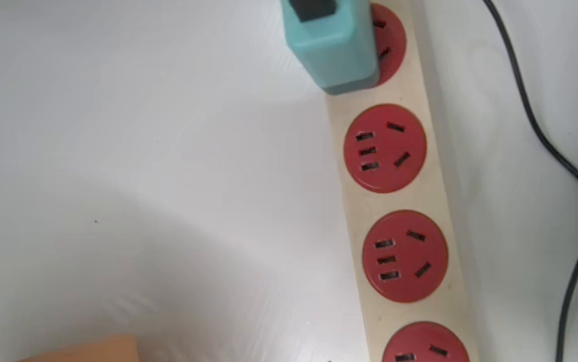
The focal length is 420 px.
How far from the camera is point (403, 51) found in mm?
187

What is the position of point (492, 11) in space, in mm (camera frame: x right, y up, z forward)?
(104, 80, 205)

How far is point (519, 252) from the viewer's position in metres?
0.18

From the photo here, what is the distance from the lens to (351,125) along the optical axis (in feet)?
0.63

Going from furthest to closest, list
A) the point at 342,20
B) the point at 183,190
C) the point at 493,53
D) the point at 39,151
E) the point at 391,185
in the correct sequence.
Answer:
the point at 39,151
the point at 183,190
the point at 493,53
the point at 391,185
the point at 342,20

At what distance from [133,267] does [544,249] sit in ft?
0.72

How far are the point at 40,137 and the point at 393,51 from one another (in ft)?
0.73

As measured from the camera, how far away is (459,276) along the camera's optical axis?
165 mm

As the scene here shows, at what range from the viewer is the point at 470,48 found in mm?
207

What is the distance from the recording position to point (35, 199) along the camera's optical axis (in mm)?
289

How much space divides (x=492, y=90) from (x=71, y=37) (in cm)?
25.3

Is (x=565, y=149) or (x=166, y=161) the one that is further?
(x=166, y=161)

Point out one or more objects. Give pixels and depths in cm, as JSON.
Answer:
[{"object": "power strip", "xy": [400, 198], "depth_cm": 18.0}]

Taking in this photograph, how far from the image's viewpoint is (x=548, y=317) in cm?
17.3

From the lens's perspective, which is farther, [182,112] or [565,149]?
[182,112]

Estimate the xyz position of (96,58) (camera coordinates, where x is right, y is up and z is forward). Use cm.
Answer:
(-11.0, 6.7, 29.0)

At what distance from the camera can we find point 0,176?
30.2 cm

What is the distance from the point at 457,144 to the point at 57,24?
10.03 inches
